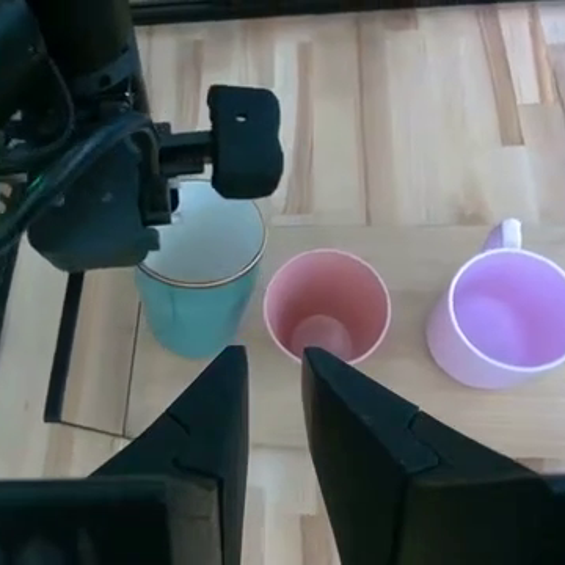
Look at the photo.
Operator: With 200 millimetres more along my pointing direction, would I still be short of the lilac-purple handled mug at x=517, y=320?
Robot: Yes.
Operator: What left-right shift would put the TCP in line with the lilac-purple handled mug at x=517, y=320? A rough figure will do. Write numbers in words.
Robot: Right: two hundred nine millimetres.
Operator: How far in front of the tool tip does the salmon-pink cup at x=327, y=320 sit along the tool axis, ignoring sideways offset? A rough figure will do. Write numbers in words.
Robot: Two hundred ninety-one millimetres.
